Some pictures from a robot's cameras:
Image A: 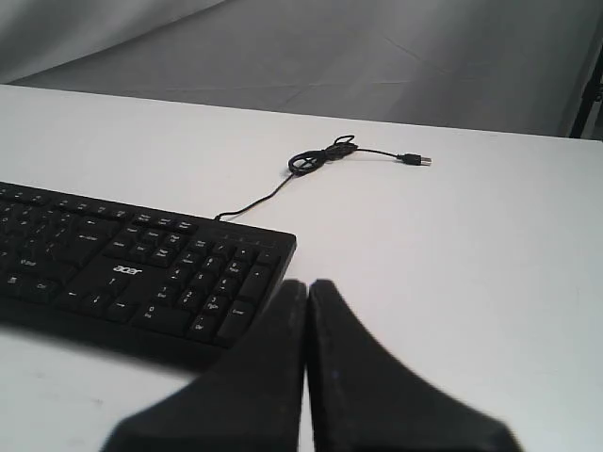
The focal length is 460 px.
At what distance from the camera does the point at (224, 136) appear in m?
0.620 m
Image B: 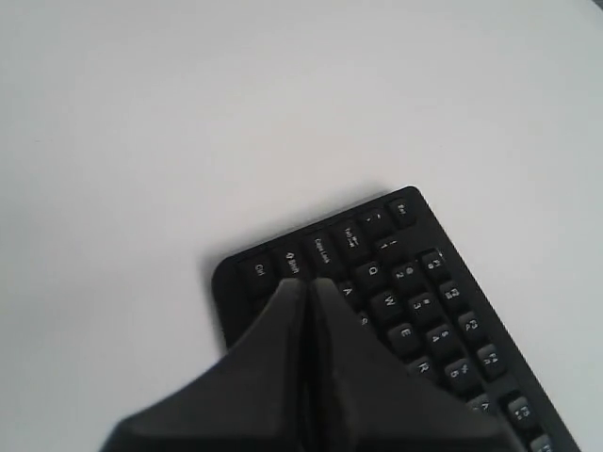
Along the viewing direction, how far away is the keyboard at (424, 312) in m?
0.256 m
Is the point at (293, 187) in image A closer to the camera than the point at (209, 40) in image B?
no
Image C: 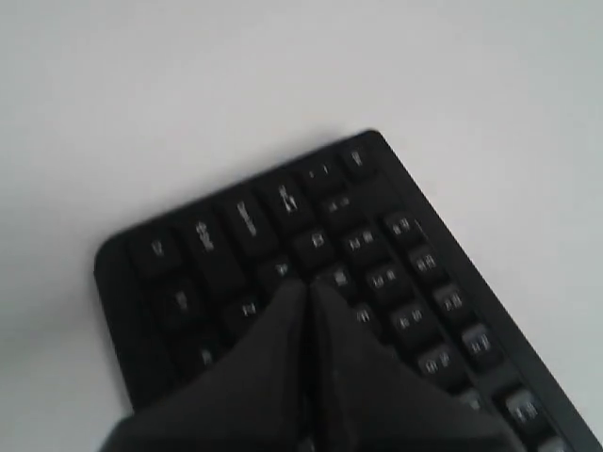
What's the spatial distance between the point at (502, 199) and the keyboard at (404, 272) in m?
0.081 m
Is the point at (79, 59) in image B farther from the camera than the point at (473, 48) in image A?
no
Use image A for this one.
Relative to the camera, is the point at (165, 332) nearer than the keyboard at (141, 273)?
yes
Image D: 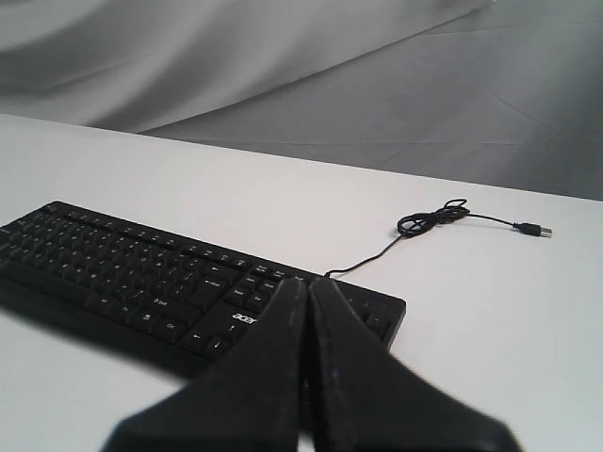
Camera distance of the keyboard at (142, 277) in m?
0.427 m
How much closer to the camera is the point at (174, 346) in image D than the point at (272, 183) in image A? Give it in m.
0.166 m
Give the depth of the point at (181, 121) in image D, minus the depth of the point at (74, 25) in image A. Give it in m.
0.207 m
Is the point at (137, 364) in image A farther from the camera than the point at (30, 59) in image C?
yes
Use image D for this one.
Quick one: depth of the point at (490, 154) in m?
1.078 m
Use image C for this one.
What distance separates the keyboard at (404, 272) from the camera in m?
0.192 m
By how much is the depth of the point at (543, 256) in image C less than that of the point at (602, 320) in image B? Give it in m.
0.067 m
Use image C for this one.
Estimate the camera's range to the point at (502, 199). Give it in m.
0.237 m
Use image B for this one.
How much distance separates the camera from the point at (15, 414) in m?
0.230 m
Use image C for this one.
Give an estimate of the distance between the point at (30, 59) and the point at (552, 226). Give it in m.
0.277 m
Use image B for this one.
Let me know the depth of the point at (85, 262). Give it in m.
0.268 m
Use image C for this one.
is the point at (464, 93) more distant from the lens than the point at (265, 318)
yes
